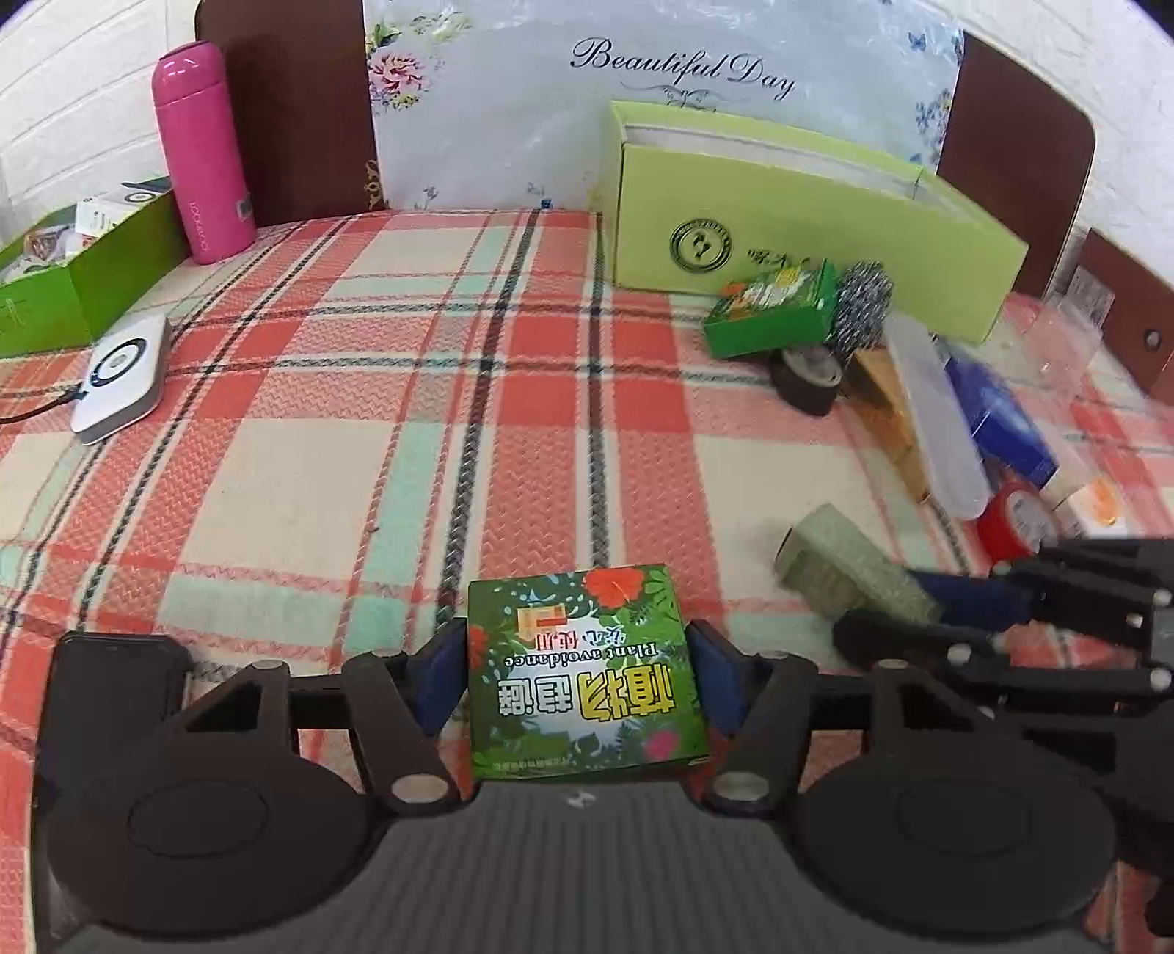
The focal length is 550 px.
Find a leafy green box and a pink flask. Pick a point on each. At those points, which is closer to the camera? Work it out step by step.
Leafy green box: pixel (580, 671), depth ≈ 13.3 cm
Pink flask: pixel (213, 190), depth ≈ 30.8 cm
Comparison: 13.3 < 30.8
Closer: leafy green box
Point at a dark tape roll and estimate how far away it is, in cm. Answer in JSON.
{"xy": [805, 376], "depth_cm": 23.0}
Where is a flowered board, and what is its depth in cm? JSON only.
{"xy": [486, 94], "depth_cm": 32.3}
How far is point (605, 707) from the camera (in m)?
0.127
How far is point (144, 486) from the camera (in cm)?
18.7
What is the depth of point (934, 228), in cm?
24.2
